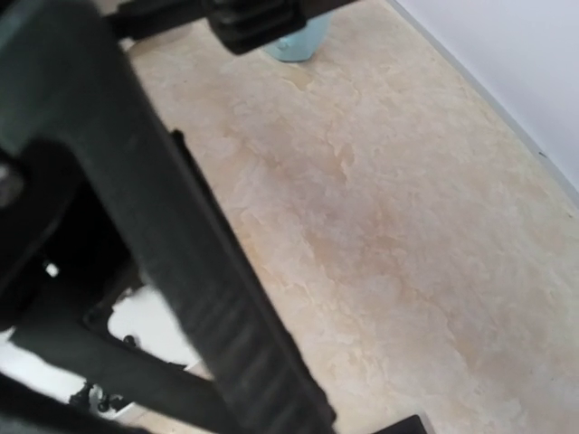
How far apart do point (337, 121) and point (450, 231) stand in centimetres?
15.5

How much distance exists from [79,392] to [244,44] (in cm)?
26.8

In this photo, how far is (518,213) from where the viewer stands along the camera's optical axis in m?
0.418

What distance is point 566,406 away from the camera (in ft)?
1.056

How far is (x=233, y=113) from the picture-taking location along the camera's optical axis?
446 millimetres

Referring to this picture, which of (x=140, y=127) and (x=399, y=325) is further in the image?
(x=399, y=325)

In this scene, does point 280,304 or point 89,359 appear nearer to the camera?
point 89,359

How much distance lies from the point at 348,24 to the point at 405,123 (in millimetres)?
170

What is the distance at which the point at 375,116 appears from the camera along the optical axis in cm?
46.4

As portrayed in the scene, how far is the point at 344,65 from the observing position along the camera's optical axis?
1.648 feet

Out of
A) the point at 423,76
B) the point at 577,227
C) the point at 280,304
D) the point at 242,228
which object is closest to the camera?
the point at 280,304

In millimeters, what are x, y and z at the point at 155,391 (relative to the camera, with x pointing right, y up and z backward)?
(-31, -42, -104)

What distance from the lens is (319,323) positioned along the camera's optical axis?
34.3 centimetres

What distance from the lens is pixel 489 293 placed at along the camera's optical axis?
0.370m

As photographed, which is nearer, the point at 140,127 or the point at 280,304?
the point at 140,127

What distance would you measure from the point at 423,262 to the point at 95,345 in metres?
0.320

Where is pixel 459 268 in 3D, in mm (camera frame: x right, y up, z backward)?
(149, -44, -379)

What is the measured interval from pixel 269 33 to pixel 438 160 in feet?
1.179

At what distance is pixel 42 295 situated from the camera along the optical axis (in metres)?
0.103

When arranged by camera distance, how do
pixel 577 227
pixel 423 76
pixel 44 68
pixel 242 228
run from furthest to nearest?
pixel 423 76 → pixel 577 227 → pixel 242 228 → pixel 44 68

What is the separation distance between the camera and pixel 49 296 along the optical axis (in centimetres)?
10.3

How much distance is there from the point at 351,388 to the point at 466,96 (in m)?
0.355

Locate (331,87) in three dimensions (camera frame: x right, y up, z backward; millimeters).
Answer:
(50, 139, -481)
